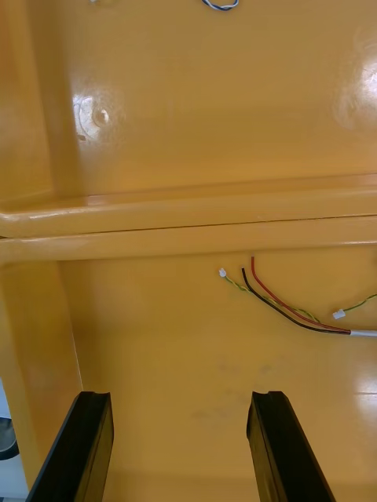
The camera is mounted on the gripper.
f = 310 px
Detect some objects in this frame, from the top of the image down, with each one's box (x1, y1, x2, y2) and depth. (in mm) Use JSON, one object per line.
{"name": "green wire white connector", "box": [218, 268, 226, 278], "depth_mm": 238}
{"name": "green wire white connector", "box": [332, 309, 346, 320], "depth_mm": 234}

